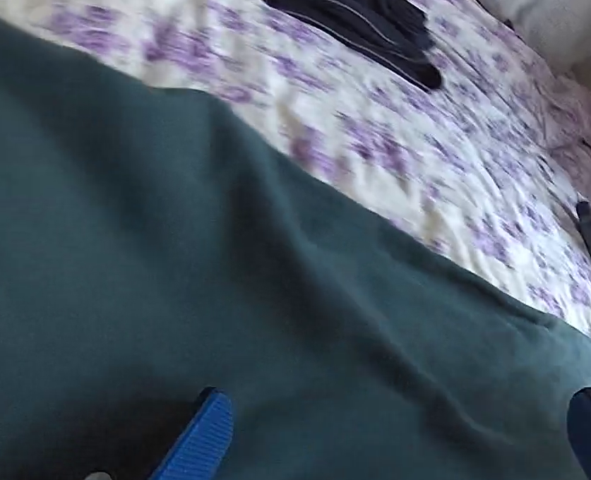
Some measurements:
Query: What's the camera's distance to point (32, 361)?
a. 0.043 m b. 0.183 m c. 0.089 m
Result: c
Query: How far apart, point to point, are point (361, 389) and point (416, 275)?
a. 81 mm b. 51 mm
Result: a
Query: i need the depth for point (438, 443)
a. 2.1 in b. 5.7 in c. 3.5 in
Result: b
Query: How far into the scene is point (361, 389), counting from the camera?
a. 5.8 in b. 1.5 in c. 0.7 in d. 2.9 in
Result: a
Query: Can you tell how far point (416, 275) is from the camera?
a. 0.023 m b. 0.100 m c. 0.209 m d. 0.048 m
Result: c
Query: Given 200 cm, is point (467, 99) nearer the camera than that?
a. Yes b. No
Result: a
